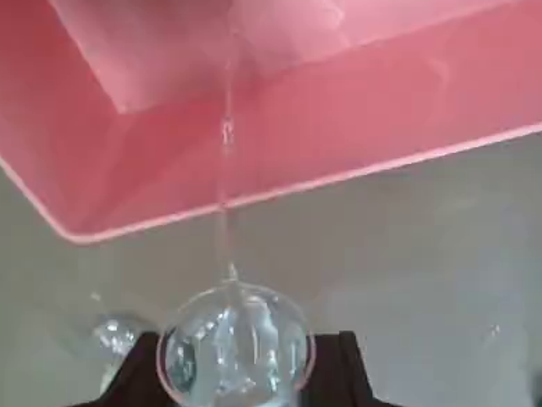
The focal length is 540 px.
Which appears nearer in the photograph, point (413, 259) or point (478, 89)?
point (478, 89)

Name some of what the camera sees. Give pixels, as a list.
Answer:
- small beaker (238, 381)

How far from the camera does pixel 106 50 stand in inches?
12.20

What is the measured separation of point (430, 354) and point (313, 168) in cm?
34.7

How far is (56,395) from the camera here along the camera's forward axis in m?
0.591

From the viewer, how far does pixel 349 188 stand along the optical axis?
15.00 inches

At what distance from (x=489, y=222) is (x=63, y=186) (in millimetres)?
299

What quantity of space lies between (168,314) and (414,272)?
218 mm

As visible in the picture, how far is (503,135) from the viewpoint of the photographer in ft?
0.735

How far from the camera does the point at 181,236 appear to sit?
0.418 m

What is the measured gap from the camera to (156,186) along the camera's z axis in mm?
279

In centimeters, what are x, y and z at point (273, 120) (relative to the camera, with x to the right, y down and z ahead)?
(0.1, -4.5, 28.6)

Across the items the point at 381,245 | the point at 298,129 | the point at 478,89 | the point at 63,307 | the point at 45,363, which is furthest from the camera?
the point at 45,363

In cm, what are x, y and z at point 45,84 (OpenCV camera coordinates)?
(-11.5, -6.1, 27.4)

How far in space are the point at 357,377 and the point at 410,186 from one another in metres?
0.274

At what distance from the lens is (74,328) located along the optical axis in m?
0.504

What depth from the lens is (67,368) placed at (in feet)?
1.811

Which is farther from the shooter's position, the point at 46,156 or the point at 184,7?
the point at 184,7
